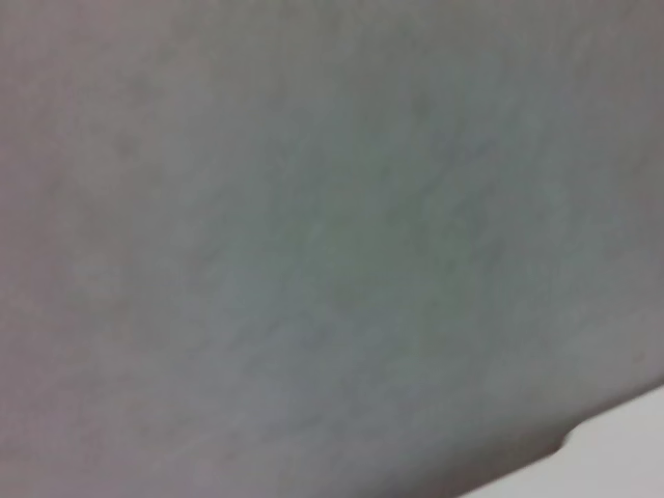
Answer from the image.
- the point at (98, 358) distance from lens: 43.2 centimetres
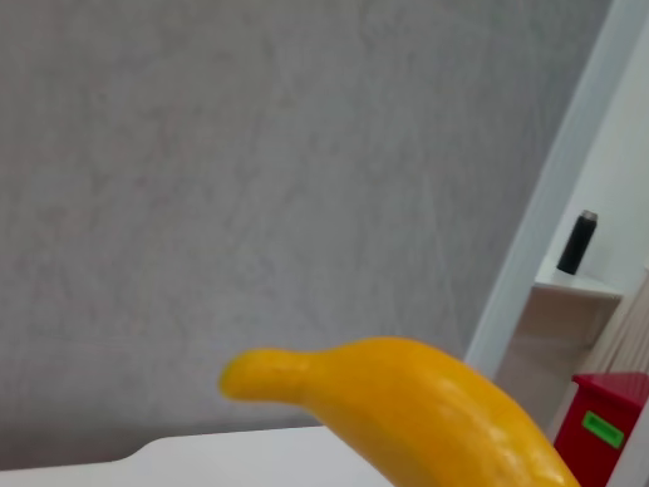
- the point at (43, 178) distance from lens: 46.4 centimetres
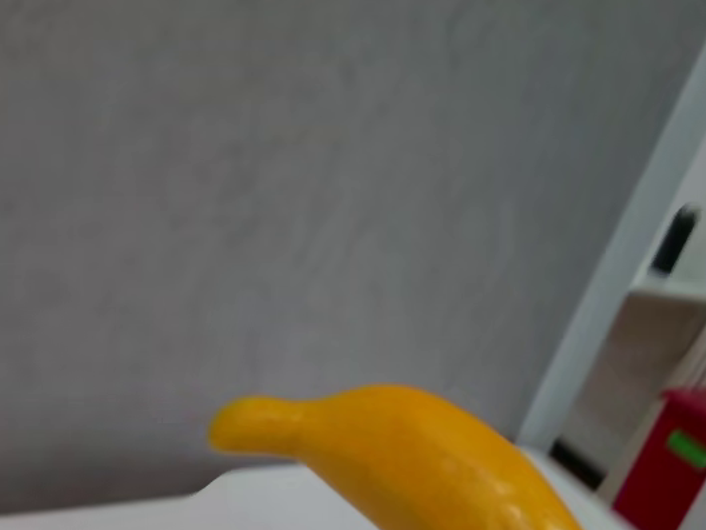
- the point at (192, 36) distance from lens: 46.5 centimetres
